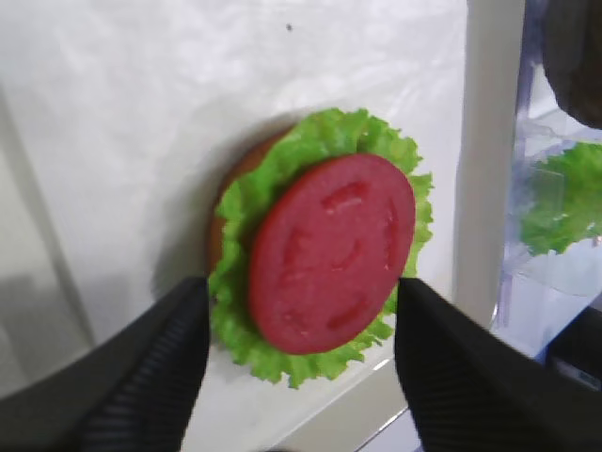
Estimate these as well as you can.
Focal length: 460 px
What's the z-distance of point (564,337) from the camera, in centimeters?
49.9 centimeters

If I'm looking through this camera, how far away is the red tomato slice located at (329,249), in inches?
6.8 inches

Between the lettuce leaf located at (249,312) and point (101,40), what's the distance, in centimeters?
10.1 centimeters

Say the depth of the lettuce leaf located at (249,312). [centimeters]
16.9 centimeters

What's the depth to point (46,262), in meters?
0.142 meters

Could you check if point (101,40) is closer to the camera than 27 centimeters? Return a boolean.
true

